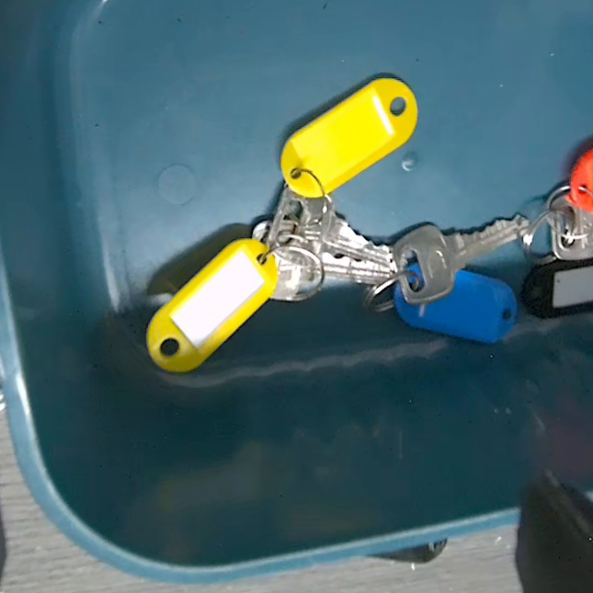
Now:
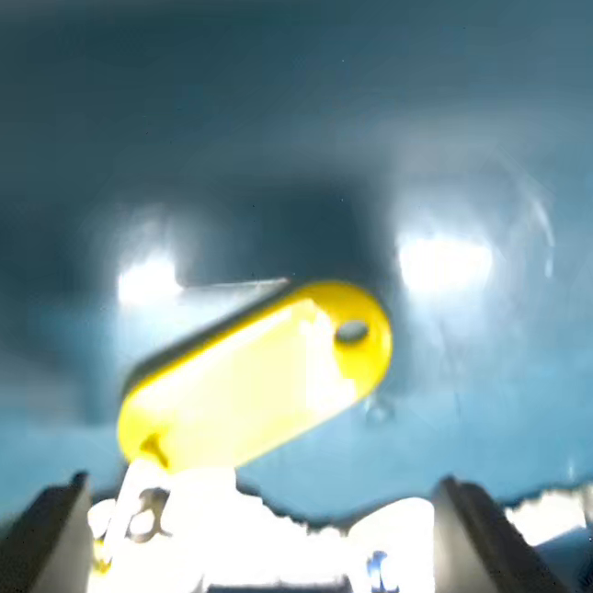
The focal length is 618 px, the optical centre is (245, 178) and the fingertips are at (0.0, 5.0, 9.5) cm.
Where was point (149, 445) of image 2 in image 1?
[296, 173]
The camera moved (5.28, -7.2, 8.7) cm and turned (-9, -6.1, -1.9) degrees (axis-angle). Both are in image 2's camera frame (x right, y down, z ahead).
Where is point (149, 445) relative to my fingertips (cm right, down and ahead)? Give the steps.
Same point in image 1: (296, 173)
Lens distortion: small
Without the rotation = (296, 173) rotated by (9, 6.1, 1.9) degrees = (366, 77)
Disparity in y = 77 - 445 = -368 px
Pixels from centre = 77 - 178 = -101 px
Depth = (focal length × move down - pixels from centre × move ahead) / disparity = (618 × (-7.2) - (-101) × 8.7) / (-368) = (-4449.6 - (-878.7)) / (-368) = -3570.9 / (-368) = 9.7 cm
Right of the camera ≈ -1.5 cm
Down from the camera ≈ 3.9 cm
From the fingertips = (right, down, depth) - fingertips = (-1.5, 3.9, 9.7) - (0.0, 5.0, 9.5) = (-1.5, -1.1, 0.2) cm
Would the fingertips close on that exact spot? maybe
